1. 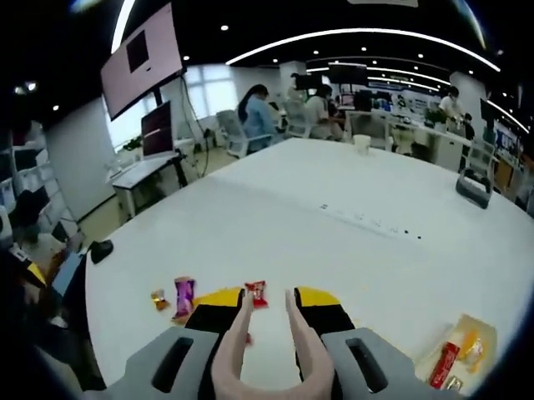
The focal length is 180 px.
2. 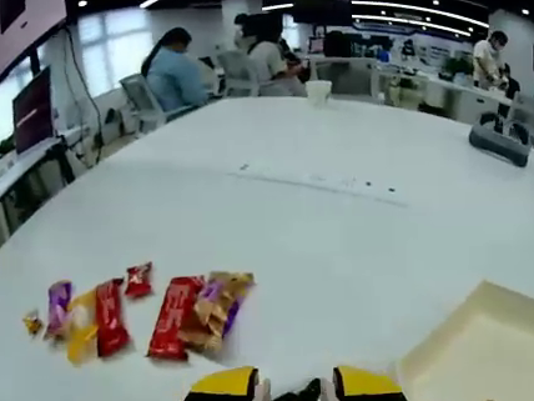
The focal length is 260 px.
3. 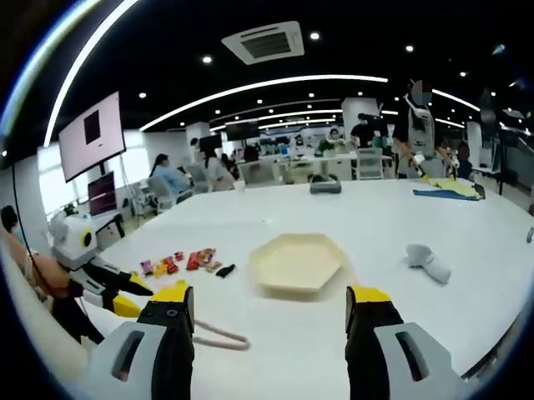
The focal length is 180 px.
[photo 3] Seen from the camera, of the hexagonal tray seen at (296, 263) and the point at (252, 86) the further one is the point at (252, 86).
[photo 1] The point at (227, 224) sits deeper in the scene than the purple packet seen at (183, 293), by 16 cm.
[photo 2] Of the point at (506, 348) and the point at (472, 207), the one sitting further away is the point at (472, 207).
